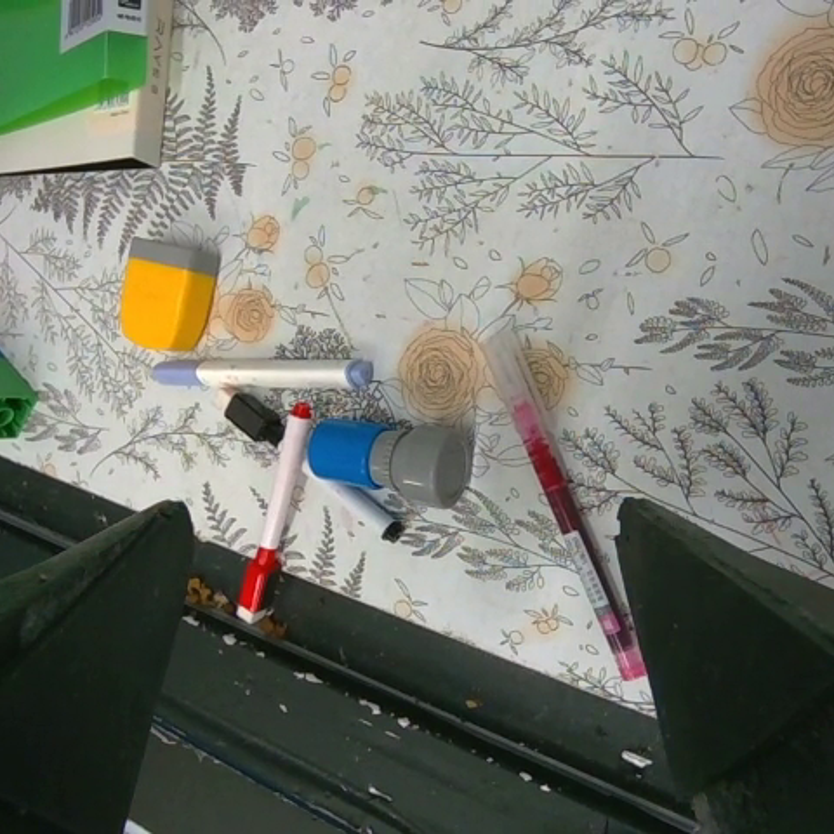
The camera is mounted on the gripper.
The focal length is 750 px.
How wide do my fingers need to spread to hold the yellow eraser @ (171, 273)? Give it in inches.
Approximately 1.8 in
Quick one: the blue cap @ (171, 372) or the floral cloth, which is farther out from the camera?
The blue cap
